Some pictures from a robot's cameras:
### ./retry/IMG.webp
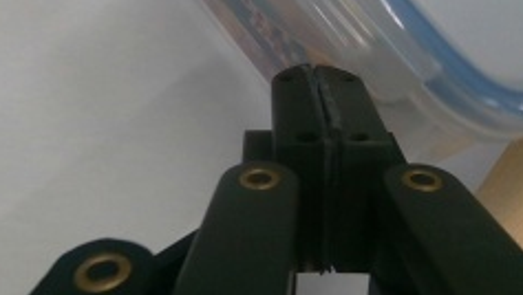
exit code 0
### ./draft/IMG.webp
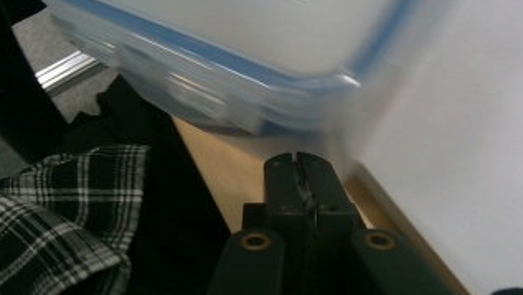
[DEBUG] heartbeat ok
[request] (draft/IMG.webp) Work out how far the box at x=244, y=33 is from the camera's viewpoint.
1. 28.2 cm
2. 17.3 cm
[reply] 2
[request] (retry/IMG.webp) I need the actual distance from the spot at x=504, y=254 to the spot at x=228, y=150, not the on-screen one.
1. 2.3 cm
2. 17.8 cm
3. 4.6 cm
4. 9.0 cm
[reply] 4
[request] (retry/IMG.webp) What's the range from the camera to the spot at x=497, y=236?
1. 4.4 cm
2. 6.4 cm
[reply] 2
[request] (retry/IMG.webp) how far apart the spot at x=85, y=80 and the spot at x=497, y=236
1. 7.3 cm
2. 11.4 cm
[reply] 2
